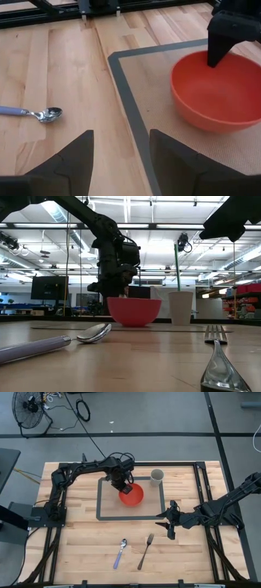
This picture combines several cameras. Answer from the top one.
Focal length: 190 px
lateral gap from the fingertips to the lilac handle seen at (24, 111) (cm) ... left: 16.2
forward distance from the fingertips along the tool axis to the red bowl seen at (225, 92) (cm) ... 22.9
remaining end effector advance to the lilac handle seen at (24, 111) (cm) ... 22.4
required lateral move for the red bowl seen at (225, 92) ... right
